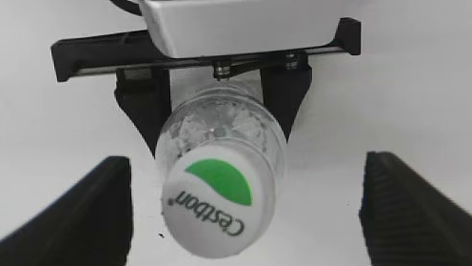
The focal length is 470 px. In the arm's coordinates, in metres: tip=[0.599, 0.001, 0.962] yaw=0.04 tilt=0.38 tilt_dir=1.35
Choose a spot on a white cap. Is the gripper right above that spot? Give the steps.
White cap: at (220, 203)
Going straight down, the gripper lands at: (244, 174)
Offset right in the picture ≈ -0.007 m
Offset up in the picture ≈ -0.009 m
Picture right, in the arm's axes = (cos(yaw), sin(yaw)) = (cos(0.04), sin(0.04)) = (0.999, 0.040)
Picture up, in the arm's axes = (-sin(yaw), cos(yaw)) = (-0.040, 0.999)
Move = offset right × picture right + offset up × picture up = -0.007 × (0.999, 0.040) + (-0.009) × (-0.040, 0.999) = (-0.007, -0.009) m
Goal = tip + move = (0.599, 0.001) + (-0.007, -0.009) = (0.592, -0.008) m
Distance to move = √((-0.007)² + (-0.009)²) = 0.011 m
Lined up (within 0.02 m)? 0.011 < 0.02, so yes
